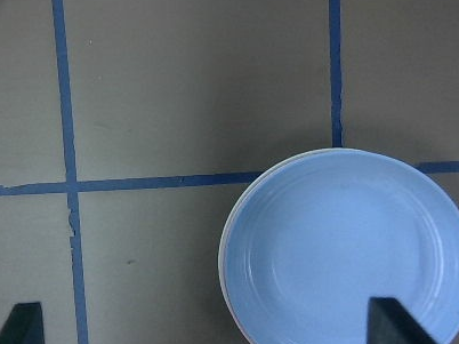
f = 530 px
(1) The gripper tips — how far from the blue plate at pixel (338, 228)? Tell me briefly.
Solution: Distance is 35.0 cm.
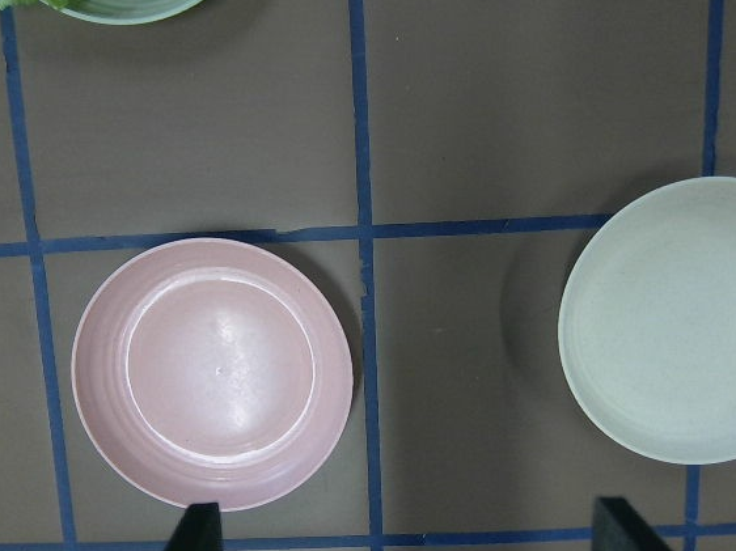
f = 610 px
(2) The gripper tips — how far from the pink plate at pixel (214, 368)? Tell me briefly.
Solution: Distance is 32.1 cm.
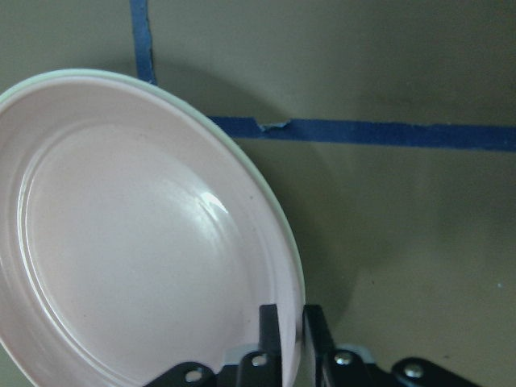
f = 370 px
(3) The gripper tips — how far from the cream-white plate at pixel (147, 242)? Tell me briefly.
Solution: Distance is 8.9 cm.
